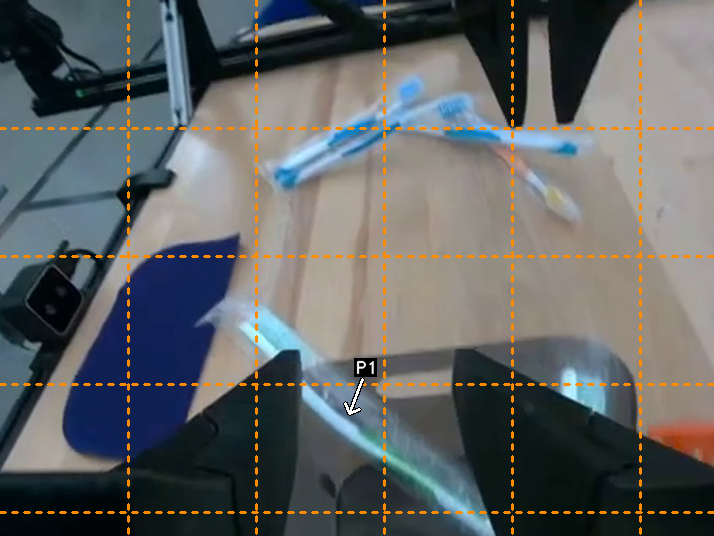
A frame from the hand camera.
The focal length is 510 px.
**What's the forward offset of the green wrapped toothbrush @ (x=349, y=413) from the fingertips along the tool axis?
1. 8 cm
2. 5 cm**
1.

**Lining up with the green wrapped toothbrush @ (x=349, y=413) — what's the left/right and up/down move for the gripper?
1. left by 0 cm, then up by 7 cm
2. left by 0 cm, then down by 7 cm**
2.

